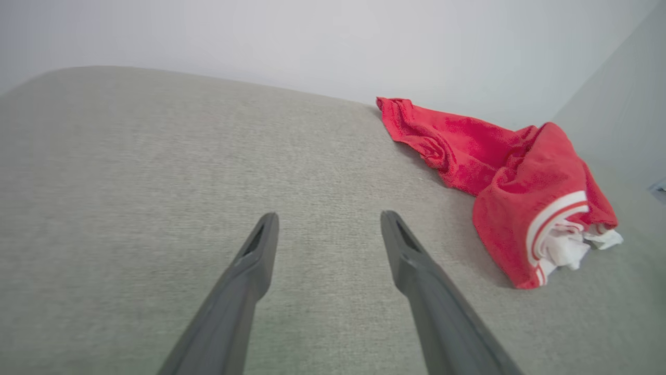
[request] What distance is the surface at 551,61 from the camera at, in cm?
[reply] 51.4 cm
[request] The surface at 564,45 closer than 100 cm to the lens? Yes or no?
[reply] yes
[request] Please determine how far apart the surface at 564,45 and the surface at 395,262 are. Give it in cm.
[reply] 67.4 cm
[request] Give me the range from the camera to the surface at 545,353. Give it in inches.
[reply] 7.3 in
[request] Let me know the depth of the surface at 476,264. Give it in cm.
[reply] 21.9 cm
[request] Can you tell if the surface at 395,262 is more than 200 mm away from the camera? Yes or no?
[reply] no
